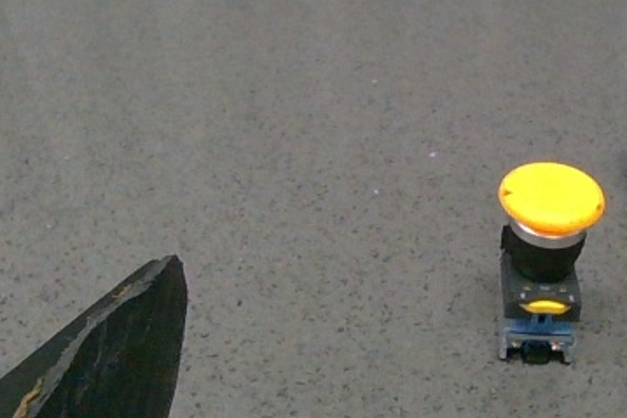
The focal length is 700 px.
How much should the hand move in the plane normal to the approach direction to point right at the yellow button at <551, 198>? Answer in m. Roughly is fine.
right by 0.05 m, down by 0.08 m
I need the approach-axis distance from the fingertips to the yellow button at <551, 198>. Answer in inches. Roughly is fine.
5 in
